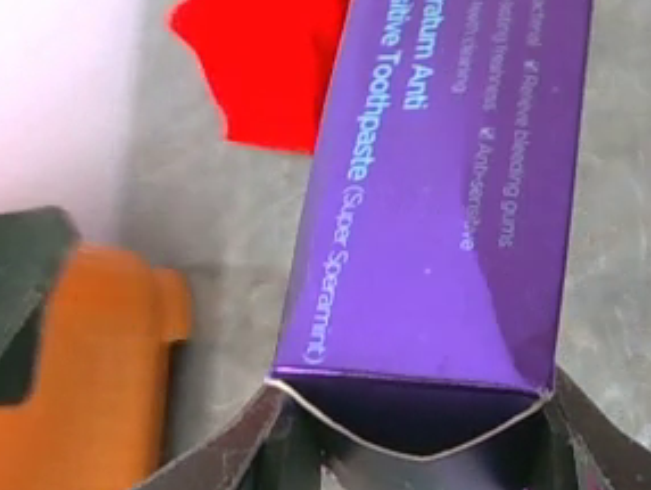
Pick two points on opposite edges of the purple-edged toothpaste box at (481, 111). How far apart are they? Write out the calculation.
Actual span ~ 3.8 cm
Endpoints: (334, 84), (578, 130)
Apparent span = sqrt((578 - 334)**2 + (130 - 84)**2) = 248 px
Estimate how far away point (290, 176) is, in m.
0.499
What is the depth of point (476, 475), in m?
0.128
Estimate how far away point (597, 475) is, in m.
0.093
